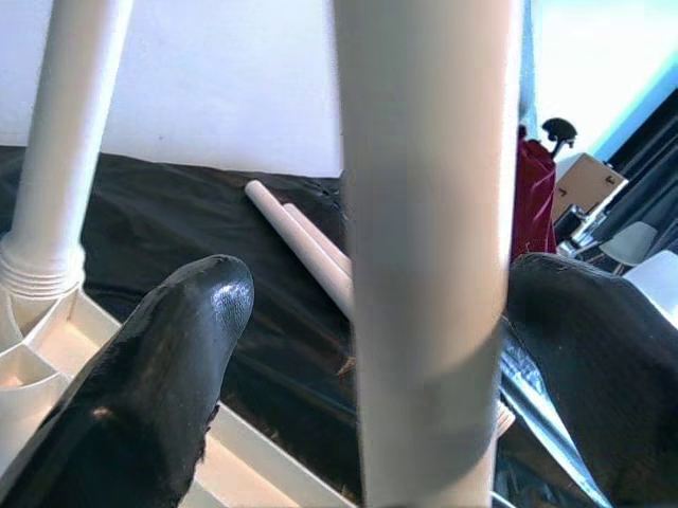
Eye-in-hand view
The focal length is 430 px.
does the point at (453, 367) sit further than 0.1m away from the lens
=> no
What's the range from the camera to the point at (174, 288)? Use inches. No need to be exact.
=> 3in.
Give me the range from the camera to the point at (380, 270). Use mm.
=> The depth is 82mm.
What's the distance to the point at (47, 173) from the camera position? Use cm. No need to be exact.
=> Roughly 26cm from the viewpoint.
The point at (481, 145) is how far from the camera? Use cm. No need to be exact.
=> Maybe 7cm.
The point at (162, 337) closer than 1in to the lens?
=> no
